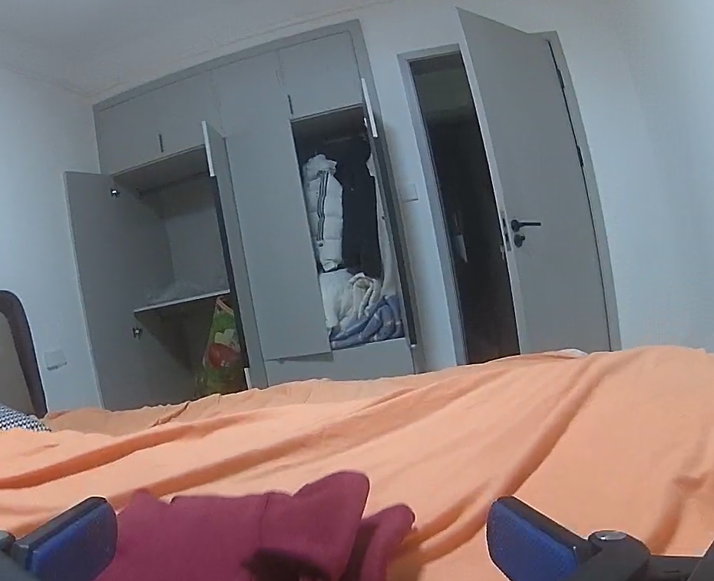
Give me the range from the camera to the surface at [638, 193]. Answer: Approx. 9.1 feet
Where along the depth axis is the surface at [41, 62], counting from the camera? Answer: Approx. 9.1 feet
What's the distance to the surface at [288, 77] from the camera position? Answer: Approx. 10.0 feet
